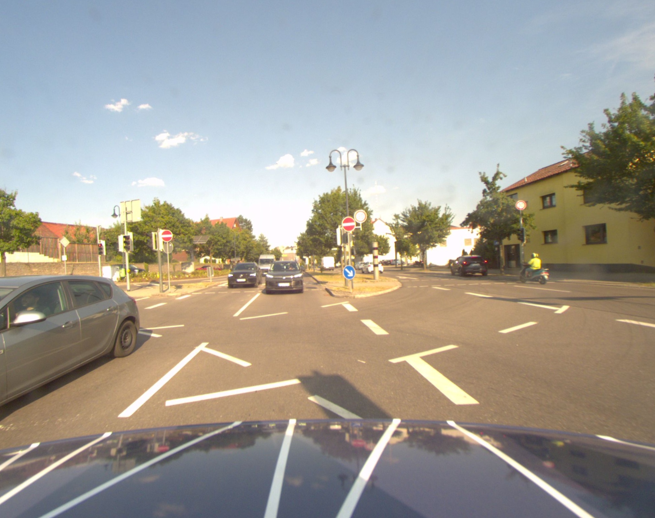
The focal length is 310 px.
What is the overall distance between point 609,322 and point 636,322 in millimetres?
623

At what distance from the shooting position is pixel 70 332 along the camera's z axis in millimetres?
3612

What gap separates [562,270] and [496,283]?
8977 millimetres

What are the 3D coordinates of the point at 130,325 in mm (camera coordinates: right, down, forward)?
(-3439, 1141, 4941)

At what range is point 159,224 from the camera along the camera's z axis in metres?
28.3

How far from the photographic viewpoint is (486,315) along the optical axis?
9.29m

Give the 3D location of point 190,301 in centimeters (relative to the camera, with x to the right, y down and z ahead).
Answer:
(-634, 192, 1331)

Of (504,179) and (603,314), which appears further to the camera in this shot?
(504,179)

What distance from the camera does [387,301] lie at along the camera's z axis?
12547mm

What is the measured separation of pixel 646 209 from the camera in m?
15.4

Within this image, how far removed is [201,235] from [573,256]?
3902 cm

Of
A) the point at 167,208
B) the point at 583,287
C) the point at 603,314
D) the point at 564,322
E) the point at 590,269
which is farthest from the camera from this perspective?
the point at 167,208

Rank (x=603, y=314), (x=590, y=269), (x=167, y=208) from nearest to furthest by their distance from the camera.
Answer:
(x=603, y=314), (x=590, y=269), (x=167, y=208)

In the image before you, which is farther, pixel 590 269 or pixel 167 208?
pixel 167 208

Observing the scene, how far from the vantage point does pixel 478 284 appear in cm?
1895

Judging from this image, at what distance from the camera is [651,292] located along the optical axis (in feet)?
45.7

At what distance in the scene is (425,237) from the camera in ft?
122

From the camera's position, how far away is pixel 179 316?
949 centimetres

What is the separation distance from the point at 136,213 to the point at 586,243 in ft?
95.1

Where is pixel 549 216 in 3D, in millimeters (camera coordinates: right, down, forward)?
(16540, -3185, 25695)

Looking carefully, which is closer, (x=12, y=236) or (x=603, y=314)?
(x=603, y=314)

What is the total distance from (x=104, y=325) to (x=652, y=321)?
11.9 metres

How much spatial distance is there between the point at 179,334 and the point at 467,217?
24.9m
